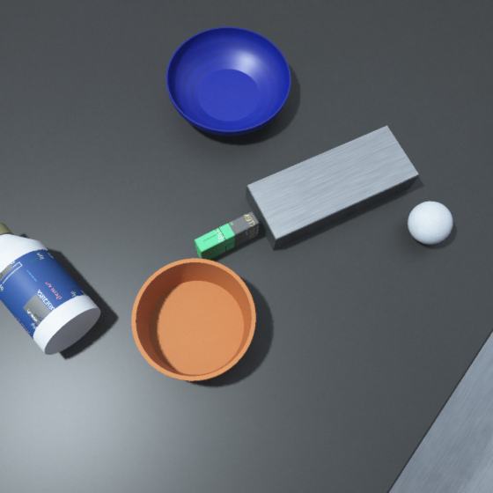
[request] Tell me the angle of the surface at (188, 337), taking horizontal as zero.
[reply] 0°.
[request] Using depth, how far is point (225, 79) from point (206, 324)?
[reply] 26.3 centimeters.
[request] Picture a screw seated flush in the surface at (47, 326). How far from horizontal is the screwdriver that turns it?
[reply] 67°.
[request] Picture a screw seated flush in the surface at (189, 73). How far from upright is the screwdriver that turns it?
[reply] 30°.
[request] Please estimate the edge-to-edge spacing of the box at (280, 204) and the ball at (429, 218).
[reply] 2.4 centimeters.
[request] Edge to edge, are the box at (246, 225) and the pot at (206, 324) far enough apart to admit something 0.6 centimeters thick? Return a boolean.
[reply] True
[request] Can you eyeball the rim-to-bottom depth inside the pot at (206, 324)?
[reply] 3.9 centimeters.
